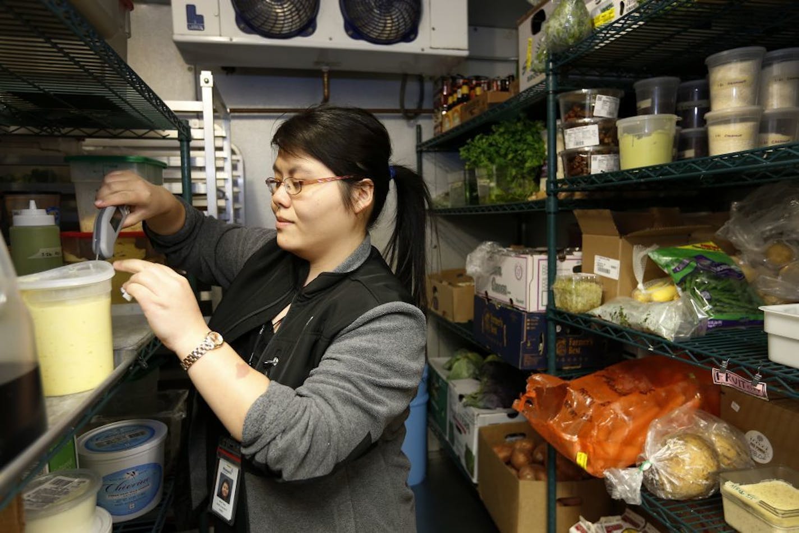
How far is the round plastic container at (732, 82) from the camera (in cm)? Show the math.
Opposite edges: (735, 48), (735, 108)
Physical span ≈ 15.1 cm
Span in the image = 108 - 48 = 60 px
Focal length ≈ 500 px
Distance from the camera = focal length × physical span / span in the image = 500 × 15.1 / 60 = 125.8 cm
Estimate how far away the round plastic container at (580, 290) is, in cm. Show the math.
Opposite edges: (553, 293), (602, 293)
Physical span ≈ 16.8 cm
Span in the image = 602 - 553 = 49 px
Distance from the camera = focal length × physical span / span in the image = 500 × 16.8 / 49 = 171.4 cm
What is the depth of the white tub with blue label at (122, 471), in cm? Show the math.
Opposite edges: (121, 420), (121, 522)
Physical span ≈ 24.3 cm
Span in the image = 522 - 420 = 102 px
Distance from the camera = focal length × physical span / span in the image = 500 × 24.3 / 102 = 119.1 cm
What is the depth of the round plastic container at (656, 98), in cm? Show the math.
Opposite edges: (633, 86), (679, 86)
Physical span ≈ 13.6 cm
Span in the image = 679 - 633 = 46 px
Distance from the camera = focal length × physical span / span in the image = 500 × 13.6 / 46 = 147.8 cm
